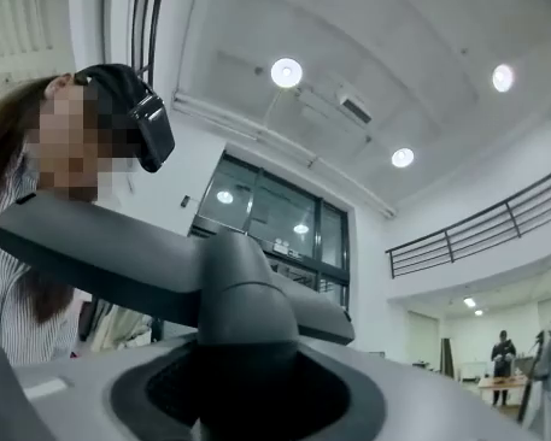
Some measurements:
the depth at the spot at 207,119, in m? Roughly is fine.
3.5m, roughly.
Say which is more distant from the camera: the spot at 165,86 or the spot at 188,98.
The spot at 188,98 is the more distant one.
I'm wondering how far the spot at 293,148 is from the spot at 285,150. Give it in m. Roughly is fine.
Somewhere around 0.2m.
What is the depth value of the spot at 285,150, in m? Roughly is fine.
I'd say 4.0m.
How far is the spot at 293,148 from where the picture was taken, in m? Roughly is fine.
3.9m or so.
